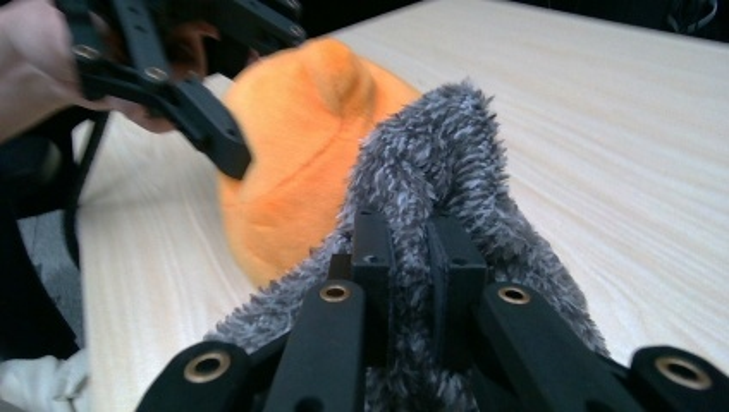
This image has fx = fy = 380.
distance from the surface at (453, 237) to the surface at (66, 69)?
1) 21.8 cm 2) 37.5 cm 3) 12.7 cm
1
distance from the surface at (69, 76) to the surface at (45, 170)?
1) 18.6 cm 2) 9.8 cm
1
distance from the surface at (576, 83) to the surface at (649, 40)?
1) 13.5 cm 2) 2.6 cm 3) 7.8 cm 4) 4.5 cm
1
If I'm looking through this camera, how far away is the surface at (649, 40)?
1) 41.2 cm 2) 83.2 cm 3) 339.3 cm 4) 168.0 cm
1
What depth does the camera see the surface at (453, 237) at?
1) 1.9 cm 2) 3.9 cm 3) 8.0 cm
3
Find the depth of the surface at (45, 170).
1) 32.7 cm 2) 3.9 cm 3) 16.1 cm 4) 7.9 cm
1
